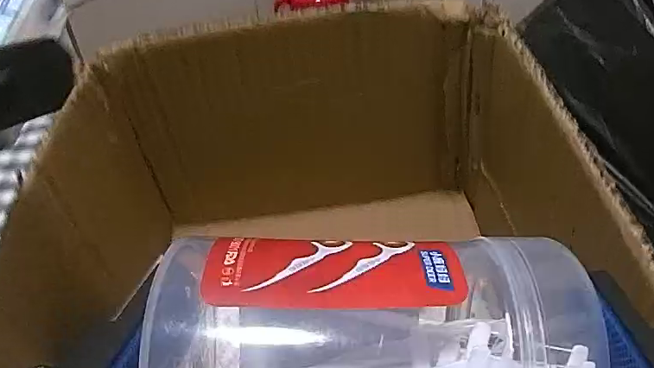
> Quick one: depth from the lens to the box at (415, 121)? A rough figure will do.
It's roughly 13 inches from the lens.
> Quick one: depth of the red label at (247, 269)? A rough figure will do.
It's roughly 4 inches from the lens.
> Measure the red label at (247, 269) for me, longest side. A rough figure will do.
Looks like 2 inches.
